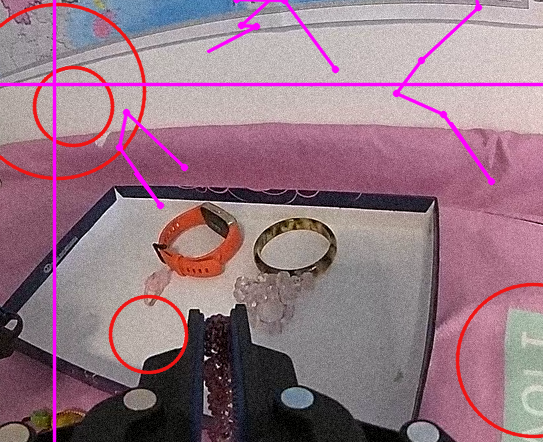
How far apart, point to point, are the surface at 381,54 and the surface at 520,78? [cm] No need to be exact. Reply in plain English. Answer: Straight line: 12 cm.
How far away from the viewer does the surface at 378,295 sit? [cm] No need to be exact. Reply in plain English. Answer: Approximately 26 cm.
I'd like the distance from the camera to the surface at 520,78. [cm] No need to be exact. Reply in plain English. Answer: Its depth is about 28 cm.
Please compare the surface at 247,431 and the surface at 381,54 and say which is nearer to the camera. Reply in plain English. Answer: The surface at 247,431 is the nearer one.
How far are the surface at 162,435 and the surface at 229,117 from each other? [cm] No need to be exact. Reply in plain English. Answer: About 37 cm, straight-line.
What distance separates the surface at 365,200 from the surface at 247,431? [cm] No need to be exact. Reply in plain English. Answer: approx 25 cm
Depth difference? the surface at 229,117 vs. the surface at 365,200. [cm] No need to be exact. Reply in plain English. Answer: The surface at 229,117 is farther by 11 cm.
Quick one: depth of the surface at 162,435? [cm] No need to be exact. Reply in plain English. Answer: It's roughly 6 cm from the lens.
